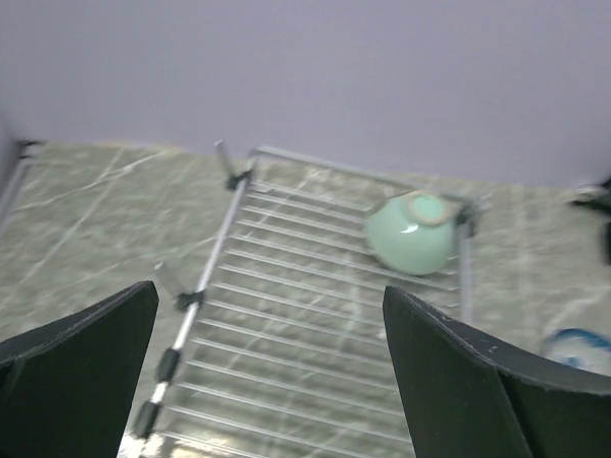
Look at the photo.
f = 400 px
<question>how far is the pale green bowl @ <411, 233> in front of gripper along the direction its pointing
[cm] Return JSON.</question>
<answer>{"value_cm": 23.3}</answer>
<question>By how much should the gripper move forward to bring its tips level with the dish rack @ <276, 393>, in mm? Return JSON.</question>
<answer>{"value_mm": 74}</answer>
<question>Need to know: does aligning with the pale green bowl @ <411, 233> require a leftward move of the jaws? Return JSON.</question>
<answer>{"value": false}</answer>
